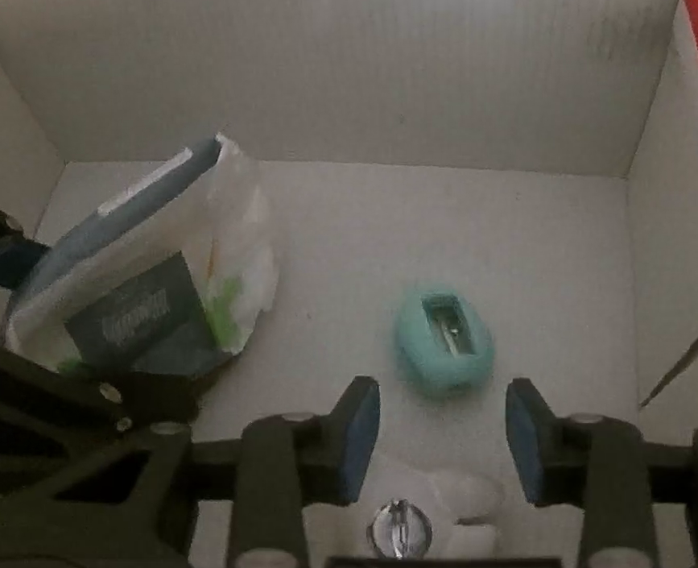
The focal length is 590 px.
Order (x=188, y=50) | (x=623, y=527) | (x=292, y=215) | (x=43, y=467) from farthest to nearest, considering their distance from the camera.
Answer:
1. (x=292, y=215)
2. (x=188, y=50)
3. (x=43, y=467)
4. (x=623, y=527)

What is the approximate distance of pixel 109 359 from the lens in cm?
17.5

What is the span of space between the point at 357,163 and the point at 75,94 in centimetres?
13.2

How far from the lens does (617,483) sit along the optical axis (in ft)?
0.240

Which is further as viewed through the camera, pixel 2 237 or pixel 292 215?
pixel 292 215

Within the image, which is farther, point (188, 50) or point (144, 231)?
point (188, 50)

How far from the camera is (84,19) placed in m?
0.203

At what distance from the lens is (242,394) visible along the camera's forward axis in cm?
21.3

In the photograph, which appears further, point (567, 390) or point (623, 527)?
point (567, 390)

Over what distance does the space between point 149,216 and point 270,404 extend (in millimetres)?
81

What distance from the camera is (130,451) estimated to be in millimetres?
88

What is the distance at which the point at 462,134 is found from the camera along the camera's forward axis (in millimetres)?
226

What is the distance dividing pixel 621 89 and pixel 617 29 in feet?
0.090

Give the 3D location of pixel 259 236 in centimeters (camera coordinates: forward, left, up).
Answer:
(21.0, 3.2, 1.6)

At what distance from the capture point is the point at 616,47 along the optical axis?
0.567 ft

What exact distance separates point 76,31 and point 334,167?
0.410ft

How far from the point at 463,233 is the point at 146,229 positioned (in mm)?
121

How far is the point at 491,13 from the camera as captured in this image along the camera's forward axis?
0.575ft

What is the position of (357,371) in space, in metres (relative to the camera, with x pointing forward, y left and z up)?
(0.210, -0.003, -0.031)

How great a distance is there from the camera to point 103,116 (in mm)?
250

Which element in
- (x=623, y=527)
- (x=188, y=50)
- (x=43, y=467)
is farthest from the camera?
(x=188, y=50)

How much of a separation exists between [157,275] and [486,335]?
4.15 inches

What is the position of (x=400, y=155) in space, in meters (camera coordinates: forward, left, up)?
(0.244, -0.021, 0.053)
